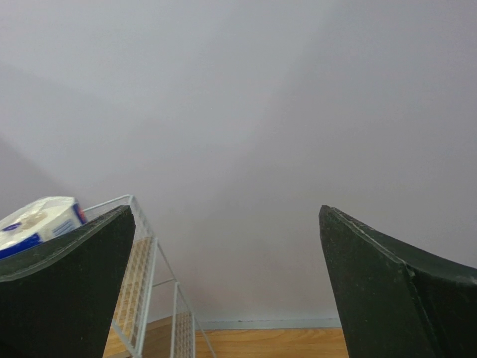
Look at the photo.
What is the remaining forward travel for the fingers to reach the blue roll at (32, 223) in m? 0.088 m
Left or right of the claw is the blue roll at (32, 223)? Left
